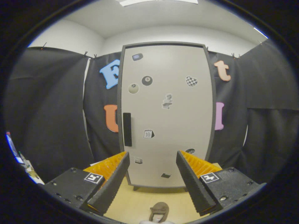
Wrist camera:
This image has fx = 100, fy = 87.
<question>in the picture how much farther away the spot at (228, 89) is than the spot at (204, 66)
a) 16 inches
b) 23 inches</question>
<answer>a) 16 inches</answer>
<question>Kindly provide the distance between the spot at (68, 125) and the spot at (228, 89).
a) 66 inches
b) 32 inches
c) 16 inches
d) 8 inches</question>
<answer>a) 66 inches</answer>
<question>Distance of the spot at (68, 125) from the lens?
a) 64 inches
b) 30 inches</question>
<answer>b) 30 inches</answer>
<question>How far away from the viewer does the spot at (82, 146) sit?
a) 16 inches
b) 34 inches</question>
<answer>b) 34 inches</answer>
